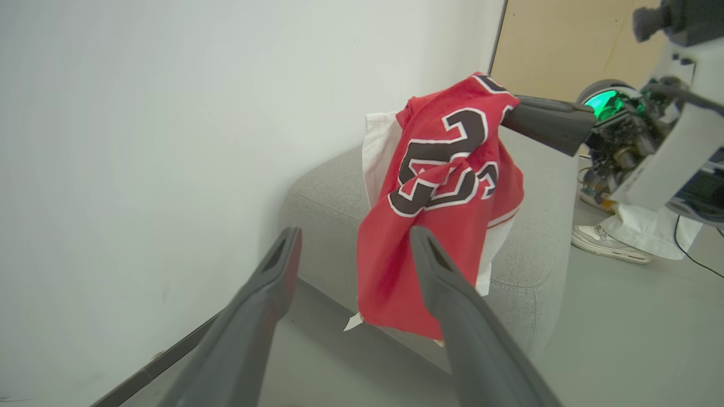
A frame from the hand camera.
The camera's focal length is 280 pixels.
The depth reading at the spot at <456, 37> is 117.7 cm.
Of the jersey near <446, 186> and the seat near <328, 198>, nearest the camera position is the jersey.
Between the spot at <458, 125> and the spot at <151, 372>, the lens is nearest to the spot at <458, 125>.
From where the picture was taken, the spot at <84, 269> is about 41.1 cm away.
